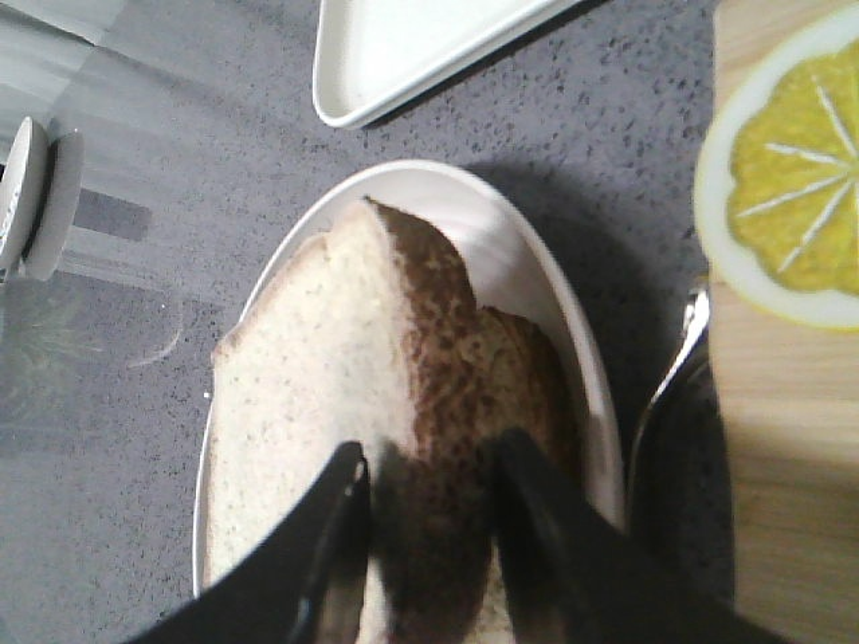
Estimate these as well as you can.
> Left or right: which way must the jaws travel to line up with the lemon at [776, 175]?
right
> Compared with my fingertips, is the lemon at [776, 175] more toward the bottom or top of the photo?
top
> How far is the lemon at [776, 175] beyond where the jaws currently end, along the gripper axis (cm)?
2.0 cm
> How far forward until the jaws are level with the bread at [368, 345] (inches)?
0.3 in
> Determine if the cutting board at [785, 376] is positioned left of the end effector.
no
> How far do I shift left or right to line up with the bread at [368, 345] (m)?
left: 0.013 m
